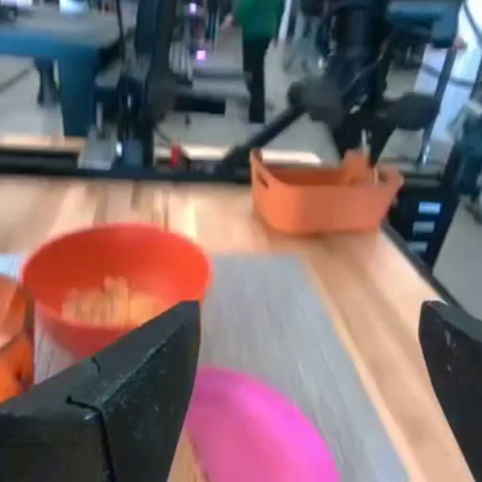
How far do the fingertips need to slide left or right to match up with the orange cup at pixel (134,252), in inches?
5.7 in left
how much further does the gripper need to advance to be level with the orange cup at pixel (134,252)
(in inches)
11.8 in
